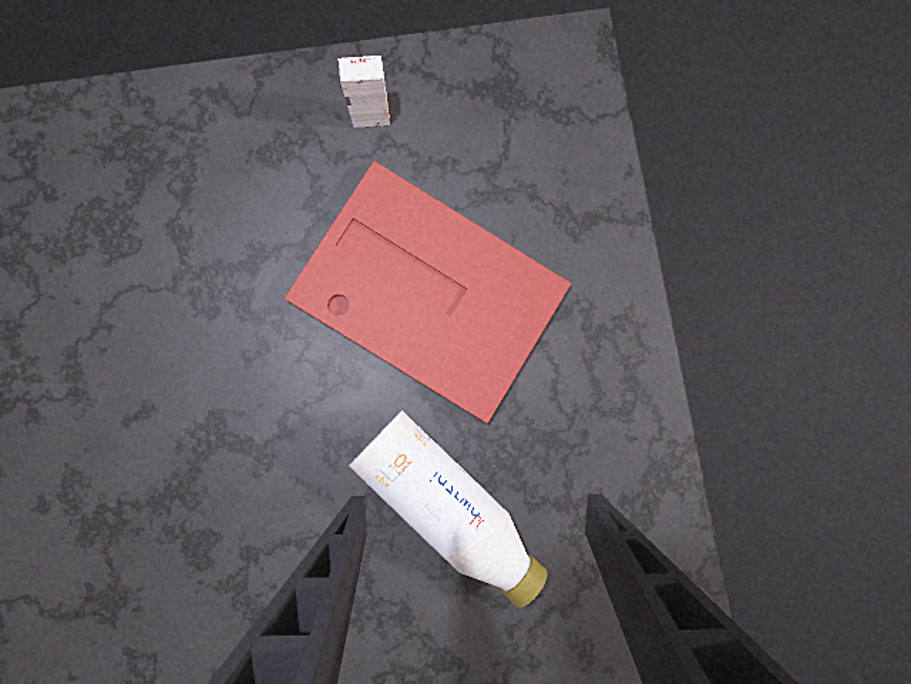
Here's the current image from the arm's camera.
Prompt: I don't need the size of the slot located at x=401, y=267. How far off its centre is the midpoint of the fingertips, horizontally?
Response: 11.7 centimetres

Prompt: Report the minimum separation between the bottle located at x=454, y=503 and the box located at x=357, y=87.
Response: 20.3 centimetres

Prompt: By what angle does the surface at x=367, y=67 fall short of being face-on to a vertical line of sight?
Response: 0 deg

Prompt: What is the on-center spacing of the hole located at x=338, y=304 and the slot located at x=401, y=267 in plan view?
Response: 5.0 centimetres

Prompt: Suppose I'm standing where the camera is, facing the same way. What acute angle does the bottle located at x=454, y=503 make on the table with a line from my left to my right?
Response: 44 deg

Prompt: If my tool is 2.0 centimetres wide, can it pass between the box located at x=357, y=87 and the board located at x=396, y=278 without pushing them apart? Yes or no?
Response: yes

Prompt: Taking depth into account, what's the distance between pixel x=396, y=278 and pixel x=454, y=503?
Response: 15.4 centimetres

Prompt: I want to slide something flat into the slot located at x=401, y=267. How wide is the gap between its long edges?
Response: 2.3 centimetres

